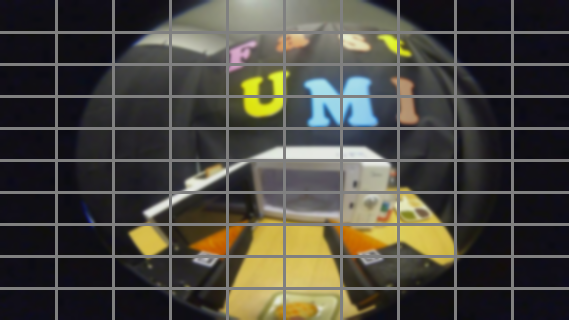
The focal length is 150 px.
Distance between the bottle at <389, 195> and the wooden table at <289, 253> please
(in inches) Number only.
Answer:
12.8
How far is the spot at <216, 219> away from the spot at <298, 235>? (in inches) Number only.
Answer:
9.5
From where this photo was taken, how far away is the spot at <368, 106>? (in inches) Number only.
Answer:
22.8
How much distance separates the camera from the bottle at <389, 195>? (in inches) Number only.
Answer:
12.9
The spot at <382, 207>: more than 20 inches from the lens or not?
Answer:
No.
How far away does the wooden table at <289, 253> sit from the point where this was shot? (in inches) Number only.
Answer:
12.4
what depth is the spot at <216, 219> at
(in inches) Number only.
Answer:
10.5
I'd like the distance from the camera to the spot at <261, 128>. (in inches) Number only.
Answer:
31.5
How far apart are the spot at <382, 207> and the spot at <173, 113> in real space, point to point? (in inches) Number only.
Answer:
48.8
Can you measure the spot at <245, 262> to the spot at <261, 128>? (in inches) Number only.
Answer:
29.2
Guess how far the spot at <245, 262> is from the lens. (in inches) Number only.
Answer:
11.0
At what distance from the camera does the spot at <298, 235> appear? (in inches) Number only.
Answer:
15.1
